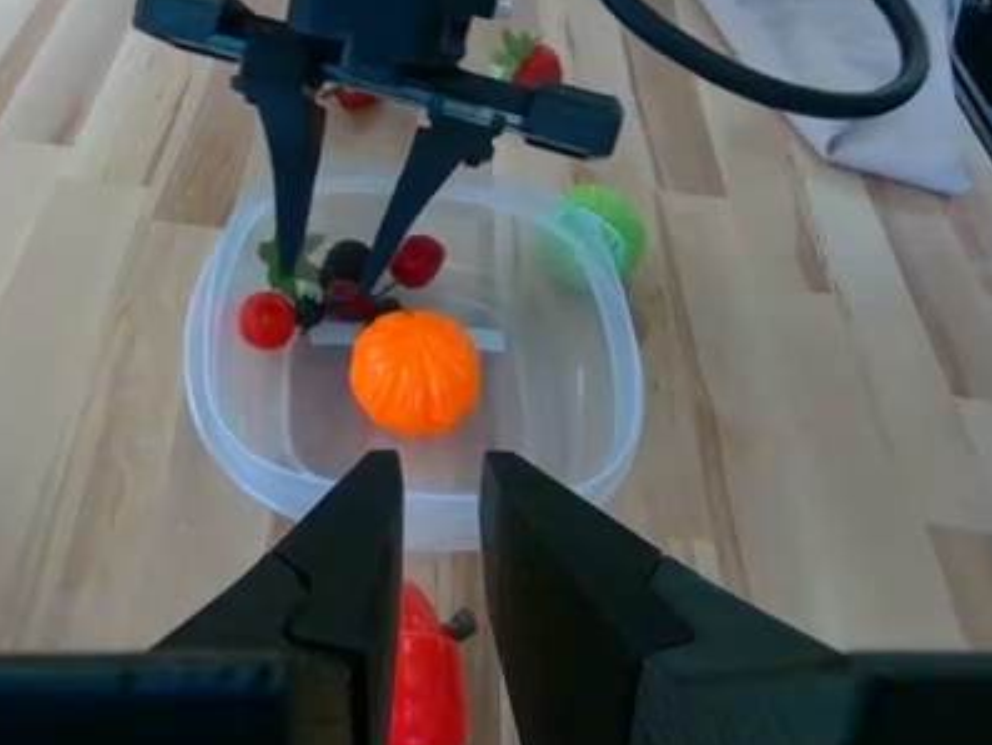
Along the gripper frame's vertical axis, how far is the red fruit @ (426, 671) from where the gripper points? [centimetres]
Move the gripper 12.2cm down.
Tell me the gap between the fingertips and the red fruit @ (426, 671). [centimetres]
About 16.1cm.
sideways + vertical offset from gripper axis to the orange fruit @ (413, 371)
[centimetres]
It's 0.1cm right and 5.7cm down.
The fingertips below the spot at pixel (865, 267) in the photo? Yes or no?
Yes.
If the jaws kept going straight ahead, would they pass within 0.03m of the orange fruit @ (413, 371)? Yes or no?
no
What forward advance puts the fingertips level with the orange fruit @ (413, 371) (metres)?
That'd be 0.195m.
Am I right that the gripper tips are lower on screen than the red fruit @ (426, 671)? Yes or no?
No.
